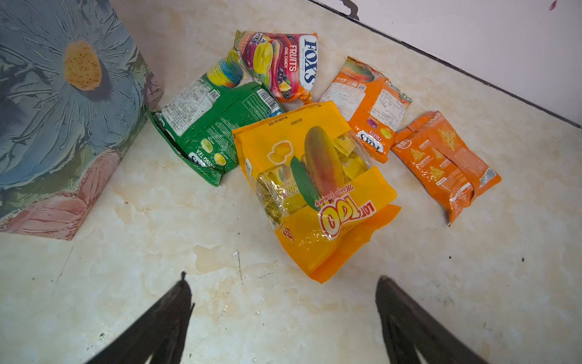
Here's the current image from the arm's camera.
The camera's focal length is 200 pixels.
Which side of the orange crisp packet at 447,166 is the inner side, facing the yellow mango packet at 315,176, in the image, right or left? left
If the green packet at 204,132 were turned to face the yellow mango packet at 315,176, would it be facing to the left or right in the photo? right
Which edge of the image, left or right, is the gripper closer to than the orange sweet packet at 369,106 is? left
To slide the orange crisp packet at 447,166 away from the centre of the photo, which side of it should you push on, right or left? left
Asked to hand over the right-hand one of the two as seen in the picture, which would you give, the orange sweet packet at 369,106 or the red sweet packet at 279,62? the orange sweet packet
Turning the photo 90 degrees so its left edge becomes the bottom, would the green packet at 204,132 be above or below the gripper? below
